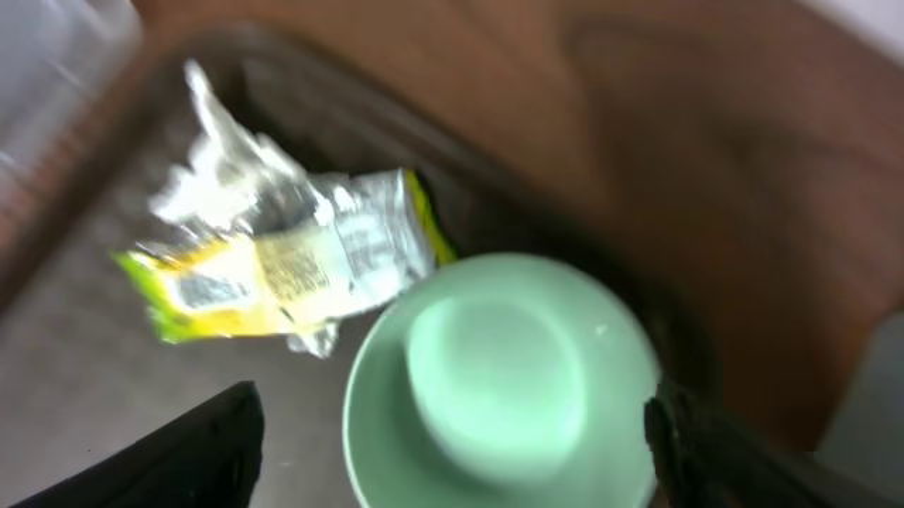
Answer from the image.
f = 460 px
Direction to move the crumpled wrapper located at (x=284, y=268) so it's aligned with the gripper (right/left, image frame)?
Right.

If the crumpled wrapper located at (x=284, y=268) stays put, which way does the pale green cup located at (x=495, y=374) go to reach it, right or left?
Left.

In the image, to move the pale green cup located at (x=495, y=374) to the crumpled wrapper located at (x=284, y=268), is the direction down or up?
Up.

